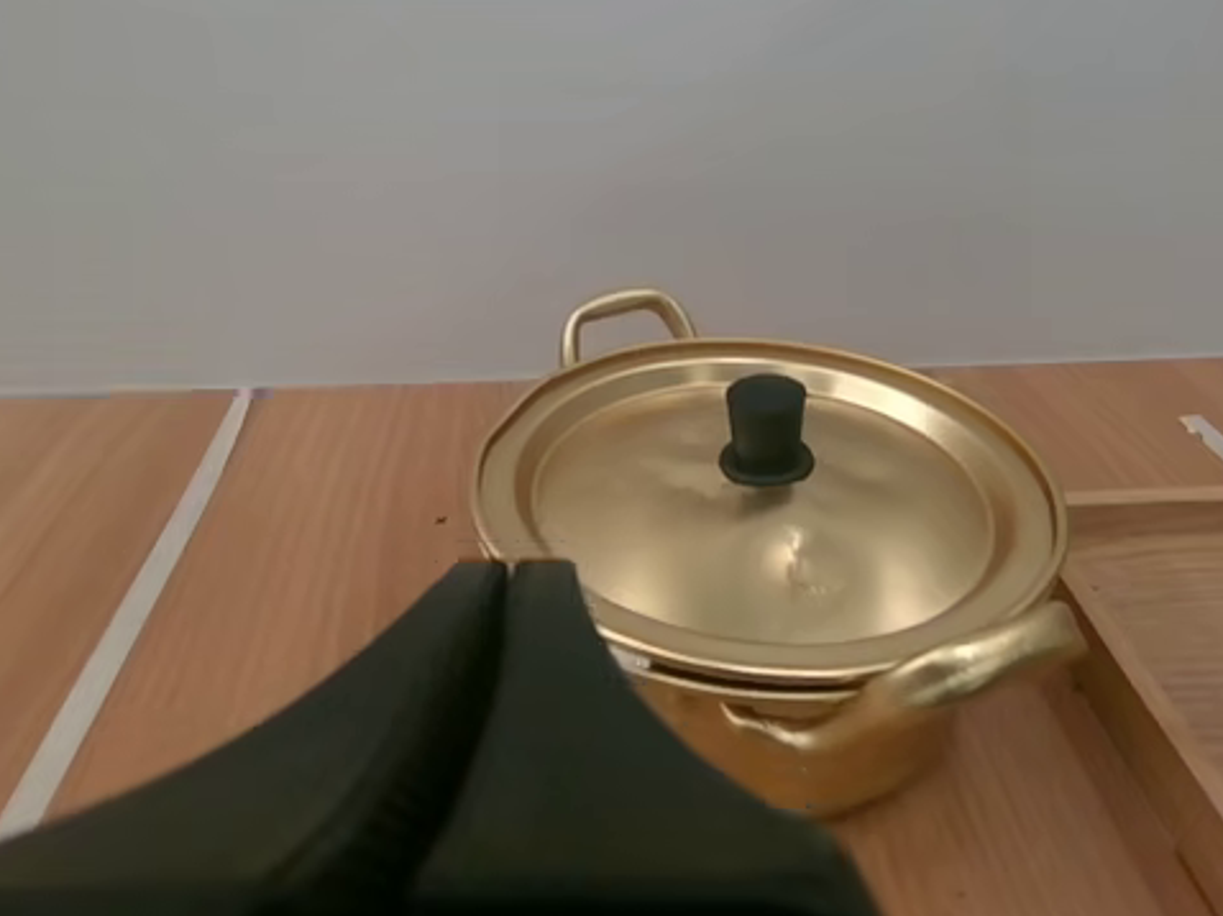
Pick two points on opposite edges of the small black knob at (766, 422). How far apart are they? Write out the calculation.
Physical size ~ 3.1 cm
Endpoints: (766, 374), (766, 484)
Size in the image = 484 - 374 = 110 px
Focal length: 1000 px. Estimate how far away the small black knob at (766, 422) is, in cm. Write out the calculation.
Depth = focal length * physical size / size in the image = 1000 * 3.1 / 110 = 28.2 cm
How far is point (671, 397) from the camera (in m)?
0.342
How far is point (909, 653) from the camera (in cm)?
21.8
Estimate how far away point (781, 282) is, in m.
0.486
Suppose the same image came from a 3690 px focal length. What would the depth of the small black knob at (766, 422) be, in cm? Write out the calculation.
Depth = focal length * physical size / size in the image = 3690 * 3.1 / 110 = 104.0 cm
